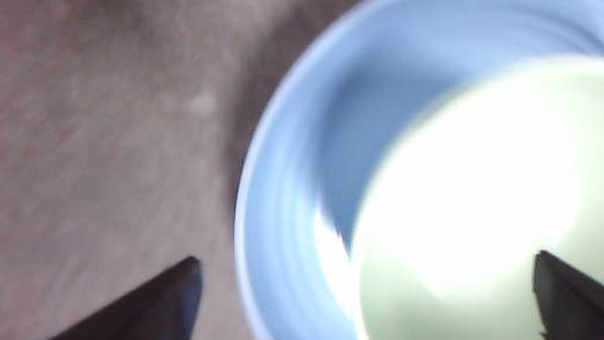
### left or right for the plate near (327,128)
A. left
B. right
A. left

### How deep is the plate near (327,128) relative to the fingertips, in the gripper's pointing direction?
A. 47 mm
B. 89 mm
B. 89 mm

